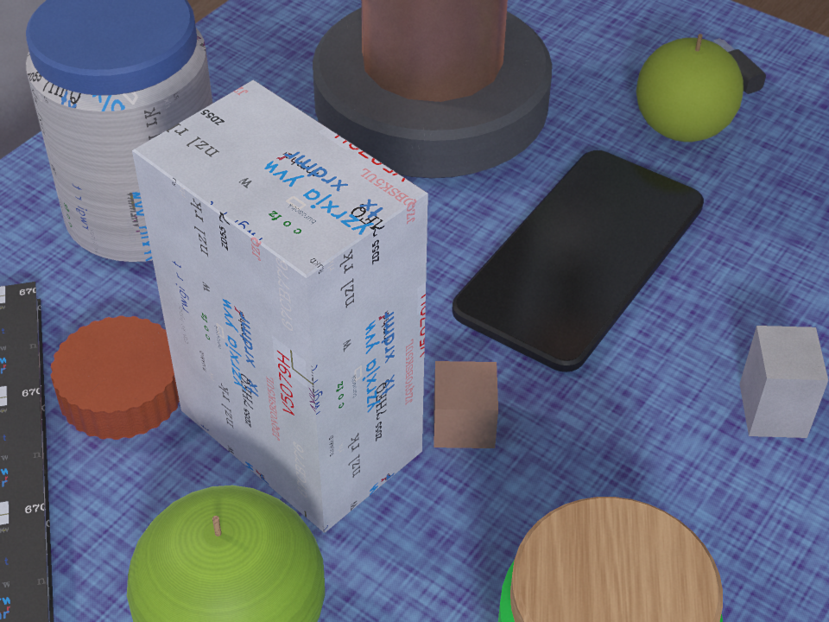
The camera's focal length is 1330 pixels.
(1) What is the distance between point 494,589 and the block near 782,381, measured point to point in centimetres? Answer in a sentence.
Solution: The direct distance between point 494,589 and the block near 782,381 works out to 16.2 centimeters.
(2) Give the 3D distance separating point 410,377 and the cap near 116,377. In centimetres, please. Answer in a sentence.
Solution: distance from point 410,377 to the cap near 116,377 is roughly 14.9 centimeters
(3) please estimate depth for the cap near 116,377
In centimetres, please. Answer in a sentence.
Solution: From the lens, the cap near 116,377 is about 62.9 centimeters away.
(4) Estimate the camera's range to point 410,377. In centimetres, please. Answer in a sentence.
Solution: Along the camera's viewing axis, point 410,377 is 57.7 centimeters out.
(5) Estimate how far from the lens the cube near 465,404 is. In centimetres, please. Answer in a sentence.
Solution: In this image, the depth of the cube near 465,404 is roughly 60.9 centimeters.
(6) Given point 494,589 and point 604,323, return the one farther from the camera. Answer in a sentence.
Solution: As for point 494,589 and point 604,323, the farther away is point 604,323.
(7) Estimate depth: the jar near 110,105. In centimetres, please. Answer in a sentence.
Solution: Measured from the camera, the jar near 110,105 is 62.8 centimeters away.
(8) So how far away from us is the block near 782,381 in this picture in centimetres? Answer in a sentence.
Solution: The range from the camera to the block near 782,381 is 60.4 centimeters.
